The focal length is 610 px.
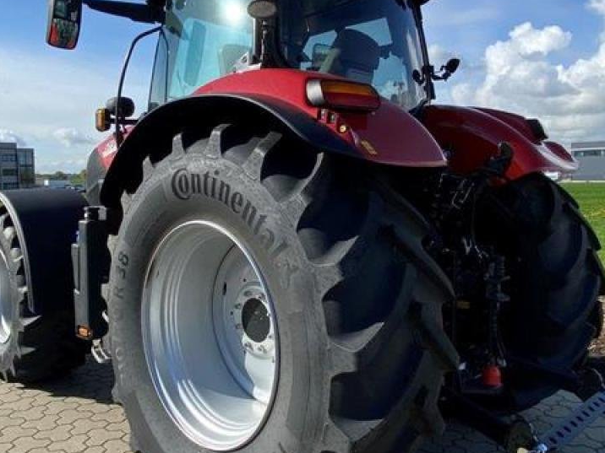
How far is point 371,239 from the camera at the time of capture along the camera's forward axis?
6.30 feet

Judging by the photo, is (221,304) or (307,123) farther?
(221,304)

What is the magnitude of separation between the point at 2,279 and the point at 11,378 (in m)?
0.74

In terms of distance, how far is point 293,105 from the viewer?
82.8 inches

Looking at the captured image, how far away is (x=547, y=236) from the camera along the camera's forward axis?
3046 millimetres

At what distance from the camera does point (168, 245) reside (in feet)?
8.43

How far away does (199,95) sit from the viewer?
7.49ft

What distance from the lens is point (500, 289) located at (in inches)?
112

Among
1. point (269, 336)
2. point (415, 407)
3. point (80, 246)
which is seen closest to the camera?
point (415, 407)

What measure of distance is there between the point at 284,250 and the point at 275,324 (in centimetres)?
29

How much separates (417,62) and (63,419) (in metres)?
3.05

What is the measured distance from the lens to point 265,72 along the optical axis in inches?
92.4

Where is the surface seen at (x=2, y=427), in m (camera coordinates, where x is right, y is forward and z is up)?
(-1.81, 3.64, -1.21)

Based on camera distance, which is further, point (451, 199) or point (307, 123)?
point (451, 199)

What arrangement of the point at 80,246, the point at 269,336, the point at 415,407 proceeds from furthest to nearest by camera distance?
the point at 80,246
the point at 269,336
the point at 415,407

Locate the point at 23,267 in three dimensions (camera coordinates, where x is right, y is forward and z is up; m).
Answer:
(-1.83, 3.92, -0.27)

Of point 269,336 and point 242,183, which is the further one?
point 269,336

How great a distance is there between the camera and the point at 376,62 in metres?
3.16

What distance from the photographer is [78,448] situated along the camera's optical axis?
3346 mm

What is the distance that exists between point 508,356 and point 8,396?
330cm

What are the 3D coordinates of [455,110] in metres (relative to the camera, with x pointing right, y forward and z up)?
(0.84, 3.38, 0.64)

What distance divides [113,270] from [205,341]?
1.72 feet

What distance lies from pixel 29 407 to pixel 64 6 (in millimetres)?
2543
